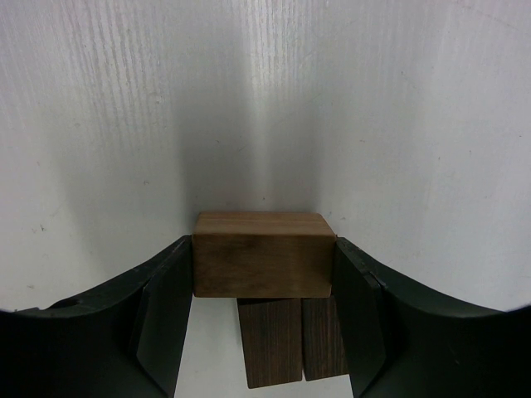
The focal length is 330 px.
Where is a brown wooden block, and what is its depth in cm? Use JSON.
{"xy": [250, 254], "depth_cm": 13.7}
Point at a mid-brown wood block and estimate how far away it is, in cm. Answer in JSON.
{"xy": [325, 360], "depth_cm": 17.0}
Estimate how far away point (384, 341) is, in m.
0.080
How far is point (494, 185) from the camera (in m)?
0.174
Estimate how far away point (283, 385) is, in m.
0.220
